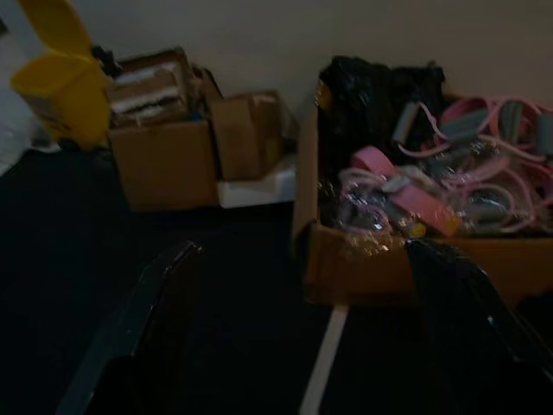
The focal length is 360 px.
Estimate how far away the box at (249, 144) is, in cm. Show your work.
Real span ≈ 22.2 cm
Edges: (244, 95), (253, 178)
Span in the image = √((253 − 244)² + (178 − 95)²) = 83 px
Depth = focal length × real span ÷ span in the image = 360 × 22.2 ÷ 83 = 96.3 cm
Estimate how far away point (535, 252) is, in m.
0.634
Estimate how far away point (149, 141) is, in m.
0.959
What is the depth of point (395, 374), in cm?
80.4
